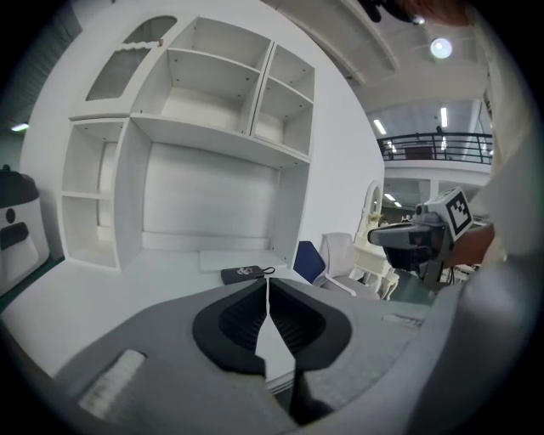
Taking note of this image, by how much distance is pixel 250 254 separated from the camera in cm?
65.9

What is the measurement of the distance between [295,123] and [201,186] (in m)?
0.595

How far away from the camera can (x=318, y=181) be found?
0.896m

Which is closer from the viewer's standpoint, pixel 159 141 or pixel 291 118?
pixel 159 141

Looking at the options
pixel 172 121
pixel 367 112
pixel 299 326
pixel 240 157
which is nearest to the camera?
pixel 299 326

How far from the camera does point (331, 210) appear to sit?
1027mm

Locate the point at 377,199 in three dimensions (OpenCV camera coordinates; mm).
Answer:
(1592, -236, 1547)

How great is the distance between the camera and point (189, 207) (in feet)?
1.811

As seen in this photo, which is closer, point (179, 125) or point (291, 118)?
point (179, 125)

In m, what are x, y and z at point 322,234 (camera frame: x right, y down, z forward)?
(0.448, 0.158, 1.025)

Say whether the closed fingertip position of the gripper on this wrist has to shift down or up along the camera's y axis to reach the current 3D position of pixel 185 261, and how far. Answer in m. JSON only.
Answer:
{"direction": "down", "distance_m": 0.142}

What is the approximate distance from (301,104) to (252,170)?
1.415 feet

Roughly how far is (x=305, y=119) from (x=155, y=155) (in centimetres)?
73.6

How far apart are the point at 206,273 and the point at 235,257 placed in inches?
7.29

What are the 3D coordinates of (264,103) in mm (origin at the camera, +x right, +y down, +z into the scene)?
(-23, -589, 546)

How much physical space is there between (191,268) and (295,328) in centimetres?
50.4

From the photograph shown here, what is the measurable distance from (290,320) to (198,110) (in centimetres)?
79.2

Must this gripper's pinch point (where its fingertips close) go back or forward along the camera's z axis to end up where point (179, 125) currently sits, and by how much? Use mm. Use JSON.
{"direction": "forward", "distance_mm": 199}

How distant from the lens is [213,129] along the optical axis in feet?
1.129

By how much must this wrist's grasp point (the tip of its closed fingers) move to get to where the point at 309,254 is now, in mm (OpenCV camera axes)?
(297, 242, 808)

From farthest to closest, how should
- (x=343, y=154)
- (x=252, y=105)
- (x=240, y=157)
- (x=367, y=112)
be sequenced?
(x=367, y=112) > (x=343, y=154) > (x=240, y=157) > (x=252, y=105)

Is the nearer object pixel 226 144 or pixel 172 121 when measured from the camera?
pixel 172 121

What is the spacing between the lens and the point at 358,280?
5.695 feet

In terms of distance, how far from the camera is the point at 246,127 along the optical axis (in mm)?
402

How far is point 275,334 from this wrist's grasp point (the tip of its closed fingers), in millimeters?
272

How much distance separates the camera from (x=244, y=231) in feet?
2.296

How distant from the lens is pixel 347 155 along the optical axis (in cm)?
103.7
